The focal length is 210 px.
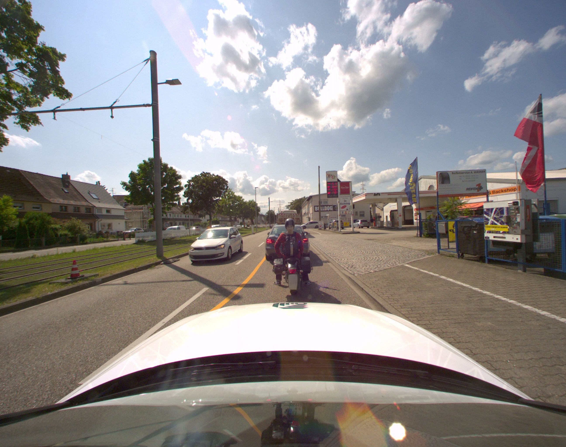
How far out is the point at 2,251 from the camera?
56.6 ft

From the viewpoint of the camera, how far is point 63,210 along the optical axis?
32.0 metres

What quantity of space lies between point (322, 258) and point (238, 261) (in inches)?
138

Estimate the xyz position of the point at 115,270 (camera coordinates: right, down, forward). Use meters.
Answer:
(-5.99, 1.68, 7.42)

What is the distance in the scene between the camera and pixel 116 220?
134 ft

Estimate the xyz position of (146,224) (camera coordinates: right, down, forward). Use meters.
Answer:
(-31.77, 0.44, 47.94)

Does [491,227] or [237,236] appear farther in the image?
[237,236]

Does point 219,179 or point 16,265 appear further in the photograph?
point 219,179

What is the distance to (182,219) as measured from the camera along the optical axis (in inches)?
2602

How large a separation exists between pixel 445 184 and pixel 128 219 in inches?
2052

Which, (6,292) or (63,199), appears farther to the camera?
(63,199)

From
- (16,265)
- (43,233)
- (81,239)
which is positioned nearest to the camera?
(16,265)

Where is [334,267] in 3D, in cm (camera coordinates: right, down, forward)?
(162, 153, 728)

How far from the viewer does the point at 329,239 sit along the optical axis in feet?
57.8

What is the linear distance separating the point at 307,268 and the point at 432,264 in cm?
454

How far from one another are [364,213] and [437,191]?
53.7 m

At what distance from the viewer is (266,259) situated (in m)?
8.81

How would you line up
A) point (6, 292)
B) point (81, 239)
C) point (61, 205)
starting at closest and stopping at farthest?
point (6, 292) < point (81, 239) < point (61, 205)

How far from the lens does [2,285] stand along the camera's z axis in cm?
644

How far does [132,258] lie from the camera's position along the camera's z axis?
11.1m

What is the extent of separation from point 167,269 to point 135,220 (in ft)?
165

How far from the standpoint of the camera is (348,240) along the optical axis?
50.7 feet

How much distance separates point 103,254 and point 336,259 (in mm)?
14246
